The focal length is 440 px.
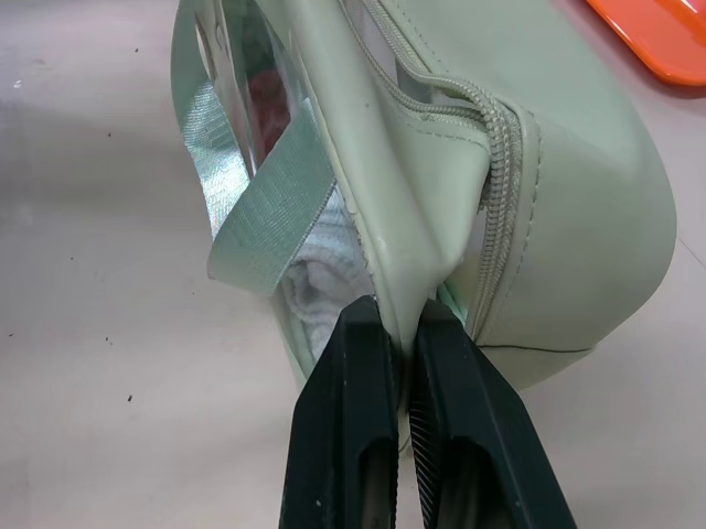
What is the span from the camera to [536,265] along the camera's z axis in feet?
0.304

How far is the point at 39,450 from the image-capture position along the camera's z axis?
19.0 cm

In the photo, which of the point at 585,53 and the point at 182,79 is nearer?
the point at 585,53

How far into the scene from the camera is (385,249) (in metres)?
0.072

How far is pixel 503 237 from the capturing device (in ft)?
0.288

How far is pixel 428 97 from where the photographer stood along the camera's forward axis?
0.307ft

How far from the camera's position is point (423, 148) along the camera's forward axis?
0.289ft

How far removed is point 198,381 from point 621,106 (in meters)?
0.196

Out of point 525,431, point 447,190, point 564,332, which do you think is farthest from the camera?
point 564,332

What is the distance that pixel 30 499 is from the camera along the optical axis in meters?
0.180

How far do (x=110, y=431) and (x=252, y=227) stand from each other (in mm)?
136

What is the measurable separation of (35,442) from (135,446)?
0.146 ft

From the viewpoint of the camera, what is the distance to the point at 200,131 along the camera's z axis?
0.200m

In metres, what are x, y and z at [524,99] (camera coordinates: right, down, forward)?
(0.038, -0.035, 0.093)

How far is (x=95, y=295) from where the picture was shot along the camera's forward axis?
22.9 centimetres

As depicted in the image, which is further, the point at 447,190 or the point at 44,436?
the point at 44,436

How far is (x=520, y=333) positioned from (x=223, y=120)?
0.156 meters

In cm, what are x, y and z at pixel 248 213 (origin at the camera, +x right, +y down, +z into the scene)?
(-2.8, -1.4, 12.2)

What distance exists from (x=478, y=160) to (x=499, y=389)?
42 mm

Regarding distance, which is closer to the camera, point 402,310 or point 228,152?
point 402,310

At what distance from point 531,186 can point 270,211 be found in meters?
0.066

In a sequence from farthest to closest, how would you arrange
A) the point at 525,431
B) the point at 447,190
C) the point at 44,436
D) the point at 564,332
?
the point at 44,436
the point at 564,332
the point at 447,190
the point at 525,431

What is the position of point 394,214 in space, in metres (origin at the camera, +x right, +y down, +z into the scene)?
(0.008, -0.009, 0.075)
